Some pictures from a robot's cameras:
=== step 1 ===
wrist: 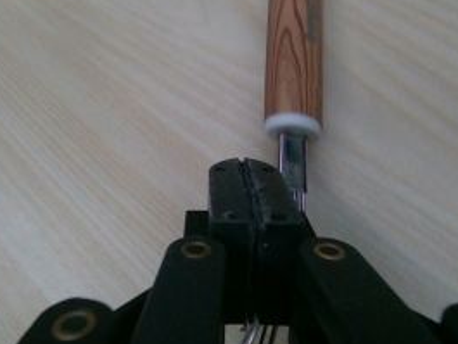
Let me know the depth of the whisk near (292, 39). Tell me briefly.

Depth: 136 mm.

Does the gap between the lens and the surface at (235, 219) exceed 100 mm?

nope

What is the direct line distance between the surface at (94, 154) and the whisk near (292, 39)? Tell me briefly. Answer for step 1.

Around 91 mm.

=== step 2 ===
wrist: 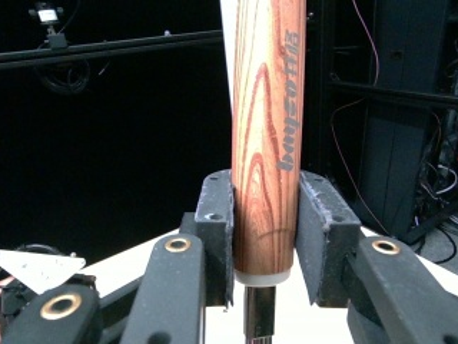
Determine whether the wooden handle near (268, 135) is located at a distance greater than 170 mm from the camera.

nope

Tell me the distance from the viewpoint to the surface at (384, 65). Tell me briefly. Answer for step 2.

Looks like 1239 mm.

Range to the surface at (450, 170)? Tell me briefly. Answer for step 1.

Close to 139 mm.

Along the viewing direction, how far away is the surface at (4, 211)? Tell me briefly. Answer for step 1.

147 mm or so.

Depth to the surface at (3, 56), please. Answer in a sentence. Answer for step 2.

The surface at (3, 56) sits about 817 mm away.

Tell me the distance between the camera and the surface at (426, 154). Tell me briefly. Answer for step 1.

Roughly 142 mm.

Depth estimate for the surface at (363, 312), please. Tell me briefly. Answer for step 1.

58 mm, roughly.

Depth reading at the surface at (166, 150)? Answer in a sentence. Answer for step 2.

I'd say 1213 mm.

